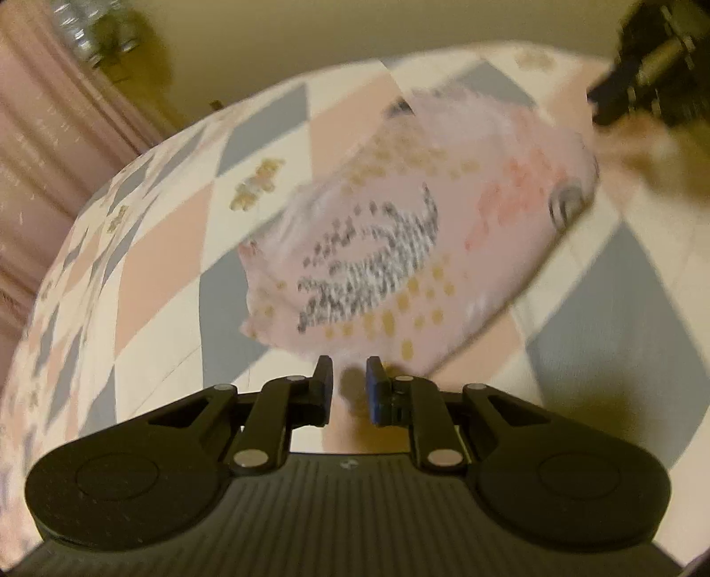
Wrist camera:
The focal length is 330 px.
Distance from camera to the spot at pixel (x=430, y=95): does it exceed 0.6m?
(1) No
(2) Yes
1
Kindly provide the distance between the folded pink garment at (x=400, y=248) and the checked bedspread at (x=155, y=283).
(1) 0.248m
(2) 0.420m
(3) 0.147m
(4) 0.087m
1
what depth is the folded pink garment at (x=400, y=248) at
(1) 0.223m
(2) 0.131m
1
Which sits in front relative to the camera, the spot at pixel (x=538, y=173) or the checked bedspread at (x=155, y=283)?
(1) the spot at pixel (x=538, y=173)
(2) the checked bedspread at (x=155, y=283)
1
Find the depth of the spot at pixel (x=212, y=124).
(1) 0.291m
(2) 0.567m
2
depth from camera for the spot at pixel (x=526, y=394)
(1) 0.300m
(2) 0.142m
2
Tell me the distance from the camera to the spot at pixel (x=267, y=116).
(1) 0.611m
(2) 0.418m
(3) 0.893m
2
